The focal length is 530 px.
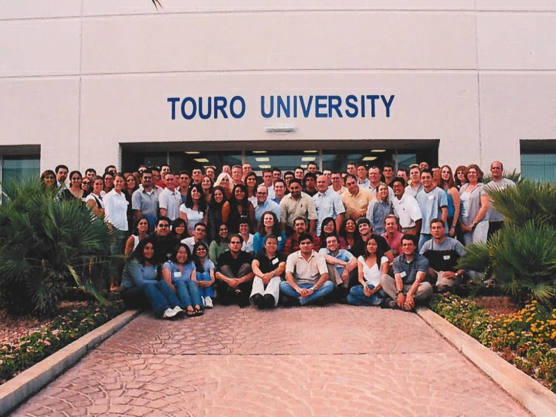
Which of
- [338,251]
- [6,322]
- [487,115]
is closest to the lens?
[6,322]

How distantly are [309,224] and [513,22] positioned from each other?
26.1 ft

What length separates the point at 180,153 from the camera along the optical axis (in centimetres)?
1340

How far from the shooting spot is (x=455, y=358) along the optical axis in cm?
532

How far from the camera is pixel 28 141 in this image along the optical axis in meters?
12.8

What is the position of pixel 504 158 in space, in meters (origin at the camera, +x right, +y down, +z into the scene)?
(5.32, -1.18, 12.30)

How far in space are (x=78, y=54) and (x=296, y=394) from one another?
11.1 m

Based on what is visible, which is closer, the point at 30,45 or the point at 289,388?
the point at 289,388

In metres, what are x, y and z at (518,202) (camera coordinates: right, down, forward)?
(3.38, -0.08, 7.34)

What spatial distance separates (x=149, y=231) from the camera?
8420mm

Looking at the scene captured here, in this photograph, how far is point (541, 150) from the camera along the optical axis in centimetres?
1335

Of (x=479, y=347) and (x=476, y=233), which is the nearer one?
(x=479, y=347)

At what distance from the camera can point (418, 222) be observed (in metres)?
8.73

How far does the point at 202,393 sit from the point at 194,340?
5.26 ft

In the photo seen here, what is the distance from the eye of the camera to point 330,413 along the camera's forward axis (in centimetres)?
397

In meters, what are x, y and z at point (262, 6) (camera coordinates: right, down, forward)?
(-0.37, -4.84, 12.58)

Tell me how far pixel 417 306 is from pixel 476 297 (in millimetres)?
1004

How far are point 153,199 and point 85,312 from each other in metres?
3.00

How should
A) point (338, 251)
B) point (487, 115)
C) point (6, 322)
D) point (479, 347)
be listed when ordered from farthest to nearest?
point (487, 115) > point (338, 251) > point (6, 322) > point (479, 347)

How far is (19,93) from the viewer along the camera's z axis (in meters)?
12.9

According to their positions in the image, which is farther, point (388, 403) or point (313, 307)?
point (313, 307)

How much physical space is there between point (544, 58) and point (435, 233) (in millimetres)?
7215

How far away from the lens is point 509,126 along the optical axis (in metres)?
12.3
